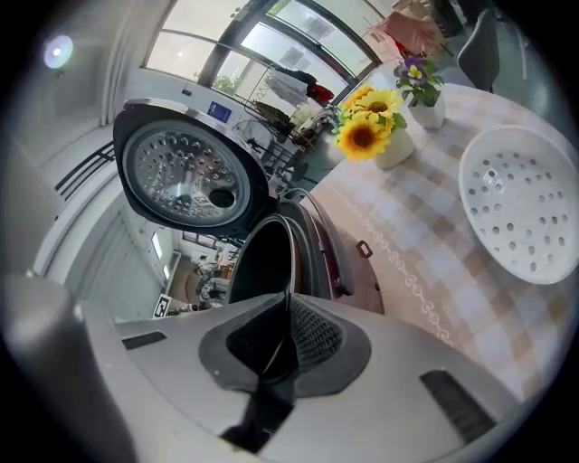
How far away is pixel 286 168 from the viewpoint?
162.9cm

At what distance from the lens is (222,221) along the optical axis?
27.3 centimetres

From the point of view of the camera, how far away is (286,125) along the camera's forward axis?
2.10 meters

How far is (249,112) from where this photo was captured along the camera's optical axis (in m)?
2.12

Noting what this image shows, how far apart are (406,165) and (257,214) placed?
332 mm

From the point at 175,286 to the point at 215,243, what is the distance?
252.4cm

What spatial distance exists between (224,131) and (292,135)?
2.84 metres

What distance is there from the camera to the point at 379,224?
0.815 ft

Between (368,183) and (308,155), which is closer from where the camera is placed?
(368,183)

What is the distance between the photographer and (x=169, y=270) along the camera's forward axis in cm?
456.8

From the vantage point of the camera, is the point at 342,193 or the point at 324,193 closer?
the point at 342,193

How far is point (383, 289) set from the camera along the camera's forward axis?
202 millimetres

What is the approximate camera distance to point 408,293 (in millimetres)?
164

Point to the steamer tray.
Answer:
[525,203]

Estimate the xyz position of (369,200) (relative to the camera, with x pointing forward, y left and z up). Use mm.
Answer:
(285, -185, 67)

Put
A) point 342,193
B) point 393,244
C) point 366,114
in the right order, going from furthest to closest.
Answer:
point 342,193 > point 393,244 > point 366,114

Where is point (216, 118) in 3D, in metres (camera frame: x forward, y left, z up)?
(2.100, 1.450, 2.232)

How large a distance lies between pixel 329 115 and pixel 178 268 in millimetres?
7174
